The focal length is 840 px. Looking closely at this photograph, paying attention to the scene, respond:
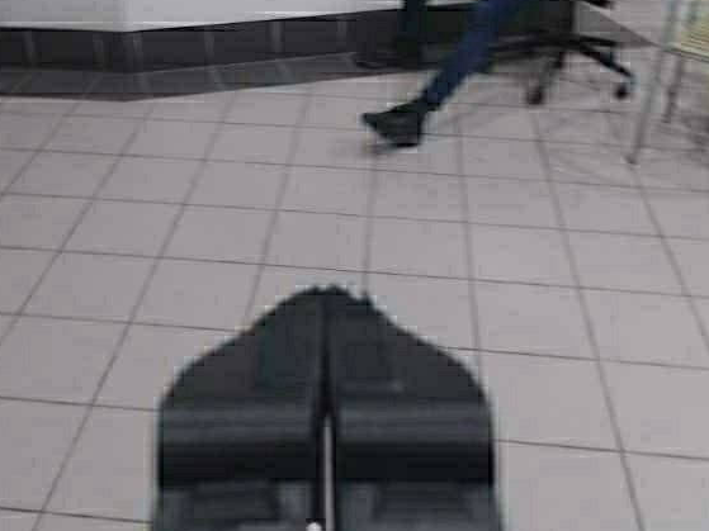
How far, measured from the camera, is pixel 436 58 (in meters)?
3.130

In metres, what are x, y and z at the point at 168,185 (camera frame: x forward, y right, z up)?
(2.381, -0.530, 0.228)

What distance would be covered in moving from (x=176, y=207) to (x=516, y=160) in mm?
1019

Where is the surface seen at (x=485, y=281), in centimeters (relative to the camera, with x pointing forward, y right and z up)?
(205.8, 31.8, -4.0)

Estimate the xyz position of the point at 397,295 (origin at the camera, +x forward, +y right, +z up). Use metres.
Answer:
(2.009, 0.102, -0.073)

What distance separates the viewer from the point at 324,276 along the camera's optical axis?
204.4 centimetres

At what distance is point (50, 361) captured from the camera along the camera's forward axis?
179.7 centimetres

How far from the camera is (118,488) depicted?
1.530 m

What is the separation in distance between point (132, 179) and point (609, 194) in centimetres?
136.0

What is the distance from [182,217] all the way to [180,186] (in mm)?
156

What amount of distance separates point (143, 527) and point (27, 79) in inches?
77.95

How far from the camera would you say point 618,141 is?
266.5cm

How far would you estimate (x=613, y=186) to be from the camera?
2436 millimetres

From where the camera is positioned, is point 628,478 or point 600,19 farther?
point 600,19

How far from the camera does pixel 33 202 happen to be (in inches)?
90.60

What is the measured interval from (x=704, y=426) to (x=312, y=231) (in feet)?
3.442

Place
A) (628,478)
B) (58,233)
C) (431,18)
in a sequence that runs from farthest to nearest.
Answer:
(431,18) > (58,233) > (628,478)

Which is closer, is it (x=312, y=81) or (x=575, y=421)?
(x=575, y=421)

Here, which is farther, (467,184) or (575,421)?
(467,184)

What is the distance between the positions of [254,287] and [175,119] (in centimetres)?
92.0

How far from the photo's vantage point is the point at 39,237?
2.166 metres

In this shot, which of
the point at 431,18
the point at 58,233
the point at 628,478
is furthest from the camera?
the point at 431,18

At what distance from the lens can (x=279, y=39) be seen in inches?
118.66
